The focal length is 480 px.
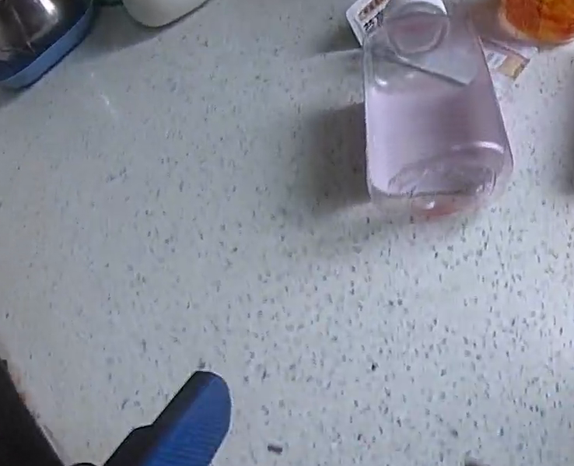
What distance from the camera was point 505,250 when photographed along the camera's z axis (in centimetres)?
21.2

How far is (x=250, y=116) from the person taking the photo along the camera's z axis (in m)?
0.295

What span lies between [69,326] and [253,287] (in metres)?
0.120

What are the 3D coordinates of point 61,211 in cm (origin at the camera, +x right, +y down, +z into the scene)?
(-15.8, -1.4, 30.3)

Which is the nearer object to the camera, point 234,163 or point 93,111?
point 234,163

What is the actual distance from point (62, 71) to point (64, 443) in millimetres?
313

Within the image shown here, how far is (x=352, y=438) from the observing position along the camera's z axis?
0.633ft

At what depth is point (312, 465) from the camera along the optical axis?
7.56 inches

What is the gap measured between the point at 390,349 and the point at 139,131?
0.222 m

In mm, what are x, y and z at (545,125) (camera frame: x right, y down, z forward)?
(146, -64, 239)

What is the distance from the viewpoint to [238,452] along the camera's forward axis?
203mm

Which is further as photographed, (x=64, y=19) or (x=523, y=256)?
(x=64, y=19)

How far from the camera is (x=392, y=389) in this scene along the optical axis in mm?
198

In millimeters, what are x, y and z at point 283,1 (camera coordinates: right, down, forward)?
(-12, -182, 350)

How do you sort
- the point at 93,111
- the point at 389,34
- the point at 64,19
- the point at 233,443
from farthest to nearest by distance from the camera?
the point at 64,19 > the point at 93,111 > the point at 389,34 > the point at 233,443

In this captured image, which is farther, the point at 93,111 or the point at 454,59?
the point at 93,111

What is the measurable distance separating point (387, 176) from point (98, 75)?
0.283m

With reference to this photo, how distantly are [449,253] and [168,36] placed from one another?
0.953 feet

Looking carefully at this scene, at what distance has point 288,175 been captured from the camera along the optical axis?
0.265m

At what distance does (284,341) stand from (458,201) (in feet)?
0.366

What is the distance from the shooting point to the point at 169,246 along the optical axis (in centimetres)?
26.4

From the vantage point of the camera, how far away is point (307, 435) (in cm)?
19.9

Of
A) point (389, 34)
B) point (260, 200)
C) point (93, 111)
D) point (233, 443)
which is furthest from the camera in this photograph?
point (93, 111)
